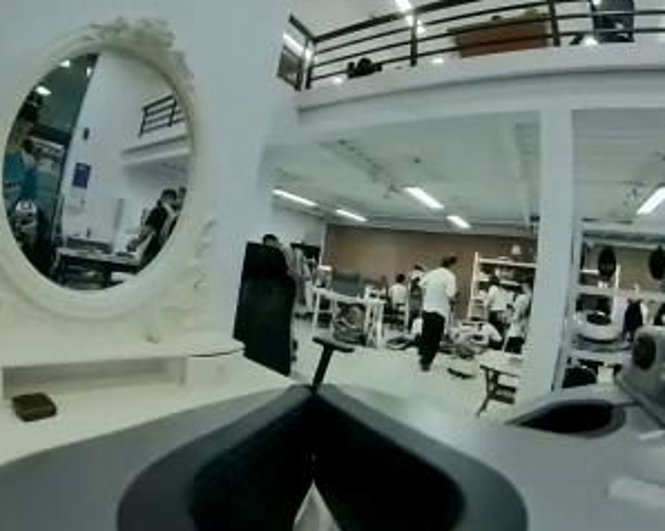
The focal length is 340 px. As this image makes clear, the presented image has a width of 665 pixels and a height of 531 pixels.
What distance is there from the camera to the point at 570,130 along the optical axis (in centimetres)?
194.2

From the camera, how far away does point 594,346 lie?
198.2 cm

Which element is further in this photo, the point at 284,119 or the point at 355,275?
the point at 355,275

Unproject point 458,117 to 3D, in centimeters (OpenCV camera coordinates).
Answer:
(101.9, -116.0, 245.4)

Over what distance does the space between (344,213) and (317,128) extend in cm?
202.9

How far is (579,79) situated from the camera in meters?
1.867

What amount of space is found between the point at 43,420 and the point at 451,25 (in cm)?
377.8

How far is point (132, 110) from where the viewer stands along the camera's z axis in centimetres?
67.5

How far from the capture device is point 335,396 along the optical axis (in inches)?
4.06

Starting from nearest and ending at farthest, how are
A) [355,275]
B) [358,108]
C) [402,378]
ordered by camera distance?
1. [358,108]
2. [402,378]
3. [355,275]

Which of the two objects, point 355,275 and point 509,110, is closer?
point 509,110

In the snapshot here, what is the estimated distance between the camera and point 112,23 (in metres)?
0.534

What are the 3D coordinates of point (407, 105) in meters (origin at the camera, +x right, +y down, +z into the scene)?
(0.659, -1.357, 2.675)

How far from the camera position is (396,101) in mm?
2729

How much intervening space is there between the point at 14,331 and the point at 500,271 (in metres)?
6.371

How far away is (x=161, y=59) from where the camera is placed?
26.09 inches

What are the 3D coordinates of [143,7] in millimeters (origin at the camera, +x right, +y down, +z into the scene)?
(-443, -607, 591)

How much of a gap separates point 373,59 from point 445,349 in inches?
182.03

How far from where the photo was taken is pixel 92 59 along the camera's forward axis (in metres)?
0.558

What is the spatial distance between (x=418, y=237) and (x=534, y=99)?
3806mm

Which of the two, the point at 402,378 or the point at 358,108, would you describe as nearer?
the point at 358,108

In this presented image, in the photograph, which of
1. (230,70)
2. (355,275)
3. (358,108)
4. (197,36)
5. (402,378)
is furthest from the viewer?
(355,275)

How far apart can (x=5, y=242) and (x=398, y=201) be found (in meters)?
5.044
